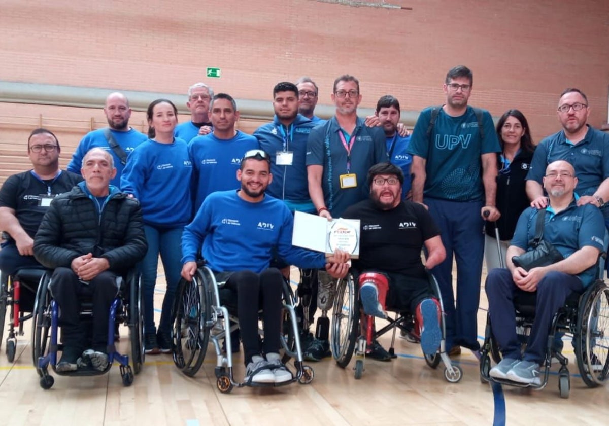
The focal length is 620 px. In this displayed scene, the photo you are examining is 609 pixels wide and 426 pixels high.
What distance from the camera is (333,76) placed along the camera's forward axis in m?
10.3

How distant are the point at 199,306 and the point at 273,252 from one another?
51 centimetres

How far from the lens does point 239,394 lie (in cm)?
281

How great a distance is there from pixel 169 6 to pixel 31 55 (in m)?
2.16

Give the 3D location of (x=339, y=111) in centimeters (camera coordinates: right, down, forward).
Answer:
(20, -58, 357)

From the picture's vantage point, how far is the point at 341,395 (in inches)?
112

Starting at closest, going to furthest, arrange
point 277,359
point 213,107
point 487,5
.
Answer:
point 277,359 → point 213,107 → point 487,5

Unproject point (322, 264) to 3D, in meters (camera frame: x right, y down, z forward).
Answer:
(0.09, 0.26, 3.17)

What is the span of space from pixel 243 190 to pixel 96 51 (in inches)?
282

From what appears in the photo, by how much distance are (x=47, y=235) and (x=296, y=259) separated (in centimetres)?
121

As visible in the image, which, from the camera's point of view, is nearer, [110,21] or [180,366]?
[180,366]

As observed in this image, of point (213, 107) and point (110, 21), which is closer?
point (213, 107)

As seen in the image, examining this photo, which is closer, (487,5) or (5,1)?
(5,1)

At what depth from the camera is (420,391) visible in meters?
2.95

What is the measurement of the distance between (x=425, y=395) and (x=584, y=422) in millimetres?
675

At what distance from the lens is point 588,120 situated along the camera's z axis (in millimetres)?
11031

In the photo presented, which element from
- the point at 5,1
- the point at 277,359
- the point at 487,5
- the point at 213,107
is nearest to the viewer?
the point at 277,359

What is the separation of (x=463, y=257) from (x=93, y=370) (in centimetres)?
204

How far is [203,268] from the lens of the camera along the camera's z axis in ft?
9.95

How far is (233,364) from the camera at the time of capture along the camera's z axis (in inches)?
134

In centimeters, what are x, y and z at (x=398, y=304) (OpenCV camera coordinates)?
(47, 46, 314)

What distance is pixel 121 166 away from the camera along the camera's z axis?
3.88m

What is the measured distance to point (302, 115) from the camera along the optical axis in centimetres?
398
